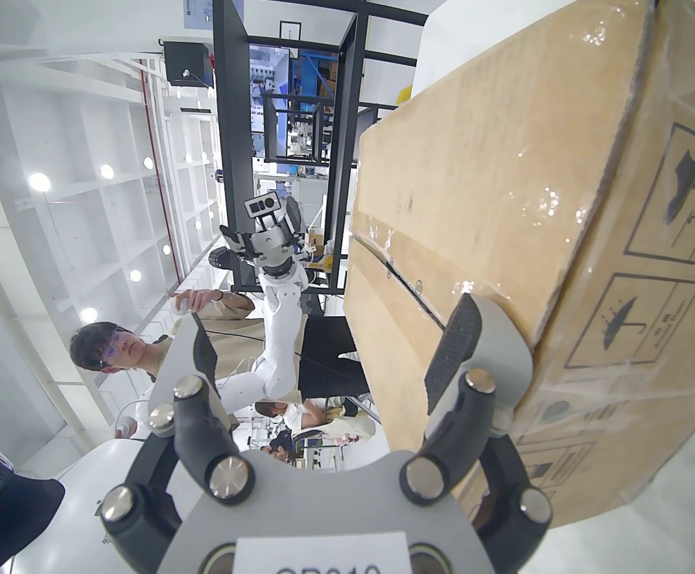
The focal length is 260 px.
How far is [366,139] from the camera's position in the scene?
271mm

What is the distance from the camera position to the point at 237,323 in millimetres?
1113

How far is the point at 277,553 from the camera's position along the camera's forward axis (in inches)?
1.75

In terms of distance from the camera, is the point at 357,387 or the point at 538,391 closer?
the point at 538,391

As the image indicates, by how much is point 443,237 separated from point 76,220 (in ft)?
16.844

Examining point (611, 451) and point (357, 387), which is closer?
point (611, 451)

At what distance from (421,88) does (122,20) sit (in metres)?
4.317

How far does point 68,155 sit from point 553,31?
5.161 m

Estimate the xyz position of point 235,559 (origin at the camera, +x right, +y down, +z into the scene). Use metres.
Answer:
(-0.018, 0.047, 0.044)

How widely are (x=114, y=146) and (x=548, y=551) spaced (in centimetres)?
579.4

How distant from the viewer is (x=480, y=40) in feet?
1.064

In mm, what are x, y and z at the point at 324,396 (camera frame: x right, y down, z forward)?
(-58, 424, 1020)

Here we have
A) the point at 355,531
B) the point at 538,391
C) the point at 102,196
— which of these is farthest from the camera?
the point at 102,196

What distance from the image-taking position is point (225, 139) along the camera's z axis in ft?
2.257

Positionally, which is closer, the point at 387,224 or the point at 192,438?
the point at 192,438

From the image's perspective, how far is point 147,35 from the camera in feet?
9.051

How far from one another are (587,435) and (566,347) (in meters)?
0.061

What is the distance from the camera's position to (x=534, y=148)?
0.073m

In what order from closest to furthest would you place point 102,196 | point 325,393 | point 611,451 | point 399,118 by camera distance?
point 611,451 < point 399,118 < point 325,393 < point 102,196

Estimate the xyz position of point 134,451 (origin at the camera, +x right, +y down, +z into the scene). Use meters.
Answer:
(-0.337, 0.270, 0.418)

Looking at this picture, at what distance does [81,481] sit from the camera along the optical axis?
0.363 meters

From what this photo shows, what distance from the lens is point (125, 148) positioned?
4.088 m
